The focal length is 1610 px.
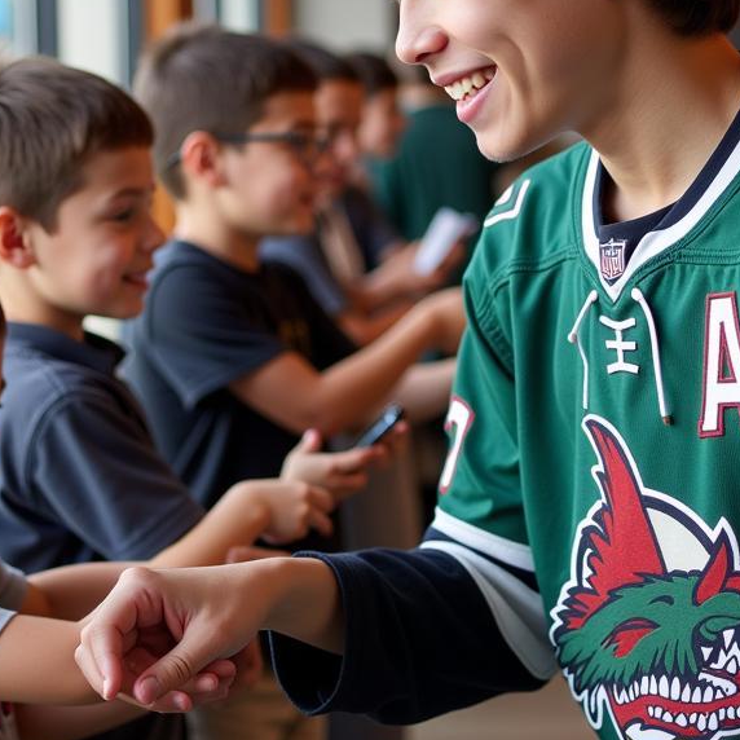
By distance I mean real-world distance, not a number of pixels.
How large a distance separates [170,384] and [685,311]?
4.20 ft

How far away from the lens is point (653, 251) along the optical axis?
107 cm

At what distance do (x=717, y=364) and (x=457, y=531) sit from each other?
328mm

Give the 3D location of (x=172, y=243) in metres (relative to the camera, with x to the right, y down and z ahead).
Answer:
(-0.28, -0.18, 2.27)

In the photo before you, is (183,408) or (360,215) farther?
(360,215)

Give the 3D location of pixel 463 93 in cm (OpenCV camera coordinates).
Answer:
(7, -19, 113)

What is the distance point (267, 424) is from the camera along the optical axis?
2.26m

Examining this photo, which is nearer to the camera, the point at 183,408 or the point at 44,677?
the point at 44,677

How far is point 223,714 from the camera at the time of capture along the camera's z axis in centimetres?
217

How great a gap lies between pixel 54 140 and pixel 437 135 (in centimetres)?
354

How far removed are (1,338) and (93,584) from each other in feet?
0.92

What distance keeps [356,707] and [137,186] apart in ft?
2.73

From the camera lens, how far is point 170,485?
1692 millimetres

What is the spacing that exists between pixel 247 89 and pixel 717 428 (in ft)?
4.74

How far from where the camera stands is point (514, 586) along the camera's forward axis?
1.26 m

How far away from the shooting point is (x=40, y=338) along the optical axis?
173 centimetres

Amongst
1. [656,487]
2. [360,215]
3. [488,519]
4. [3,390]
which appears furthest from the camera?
[360,215]

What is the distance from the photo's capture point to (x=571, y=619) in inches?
46.5

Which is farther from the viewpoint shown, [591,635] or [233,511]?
[233,511]

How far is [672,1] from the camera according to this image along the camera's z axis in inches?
43.1

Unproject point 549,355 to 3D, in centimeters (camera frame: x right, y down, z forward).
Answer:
(13, -1, 120)

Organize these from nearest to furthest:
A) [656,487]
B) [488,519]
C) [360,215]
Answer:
1. [656,487]
2. [488,519]
3. [360,215]

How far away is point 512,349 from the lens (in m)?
1.23
